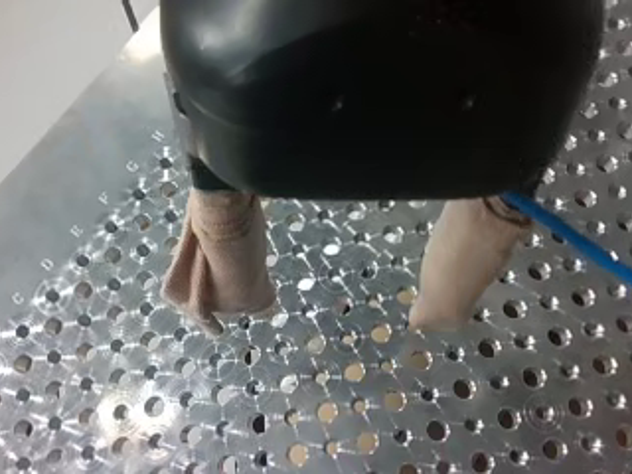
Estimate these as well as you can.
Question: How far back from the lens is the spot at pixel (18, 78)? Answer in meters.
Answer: 1.162 meters

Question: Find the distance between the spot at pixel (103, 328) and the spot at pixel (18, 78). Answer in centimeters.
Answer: 107.5 centimeters

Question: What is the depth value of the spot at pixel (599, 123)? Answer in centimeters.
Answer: 27.7 centimeters

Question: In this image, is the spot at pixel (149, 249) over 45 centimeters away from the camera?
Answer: No

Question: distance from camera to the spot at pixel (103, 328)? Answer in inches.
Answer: 10.3 inches

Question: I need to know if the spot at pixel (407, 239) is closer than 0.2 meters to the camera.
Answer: No

